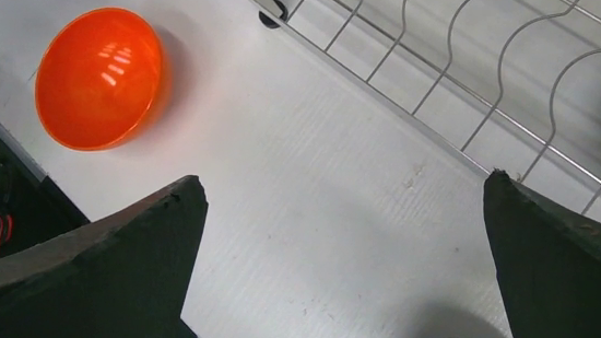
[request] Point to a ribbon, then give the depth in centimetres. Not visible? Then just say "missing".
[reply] missing
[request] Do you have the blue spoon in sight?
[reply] No
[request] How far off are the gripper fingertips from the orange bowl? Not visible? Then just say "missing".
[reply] 31.9cm away.
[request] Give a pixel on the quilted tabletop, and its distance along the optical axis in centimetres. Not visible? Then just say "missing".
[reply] missing
